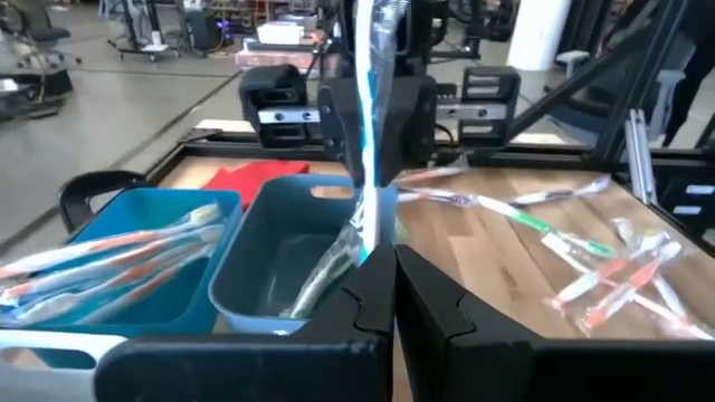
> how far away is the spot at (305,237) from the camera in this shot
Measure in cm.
42.5 cm.
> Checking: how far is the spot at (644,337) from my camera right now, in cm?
32.5 cm.
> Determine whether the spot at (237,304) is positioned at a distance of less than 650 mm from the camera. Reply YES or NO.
YES.
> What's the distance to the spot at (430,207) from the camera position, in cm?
50.5 cm.
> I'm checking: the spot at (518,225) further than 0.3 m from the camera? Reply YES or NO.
YES.
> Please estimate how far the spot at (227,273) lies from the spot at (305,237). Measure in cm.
15.3 cm.
